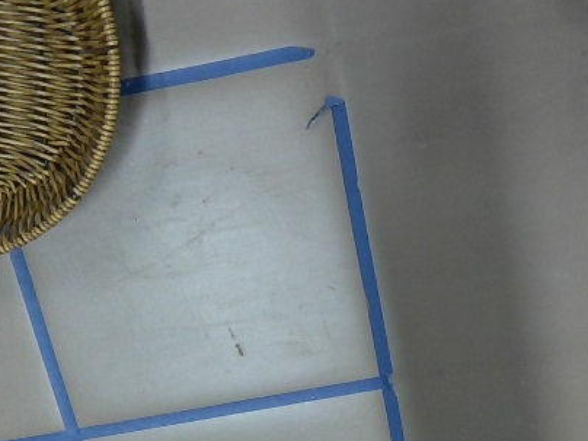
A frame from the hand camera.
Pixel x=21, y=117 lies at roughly 18.0 inches from the camera.
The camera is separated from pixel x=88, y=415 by 20.2 inches.
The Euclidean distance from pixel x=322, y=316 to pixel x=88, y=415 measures 7.6 inches.
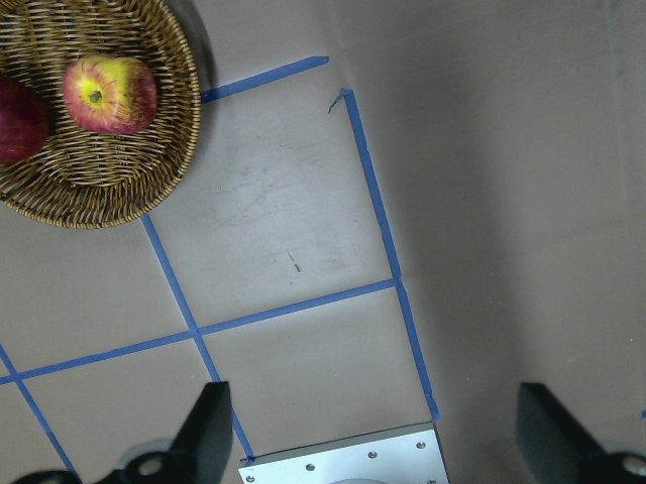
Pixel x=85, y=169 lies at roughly 18.9 inches from the camera.
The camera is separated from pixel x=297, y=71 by 17.4 inches.
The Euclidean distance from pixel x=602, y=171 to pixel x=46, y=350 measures 25.6 inches.
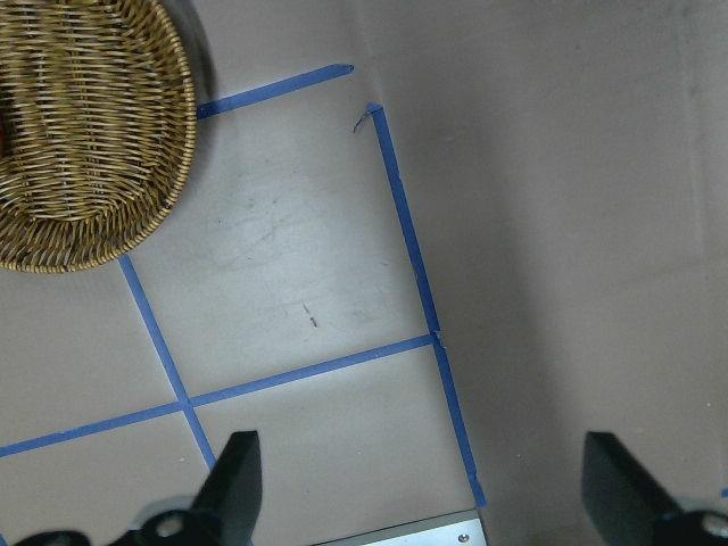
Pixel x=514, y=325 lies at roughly 18.9 inches from the camera.
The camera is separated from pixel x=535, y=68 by 16.2 inches.
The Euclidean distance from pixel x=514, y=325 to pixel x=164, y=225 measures 12.4 inches.
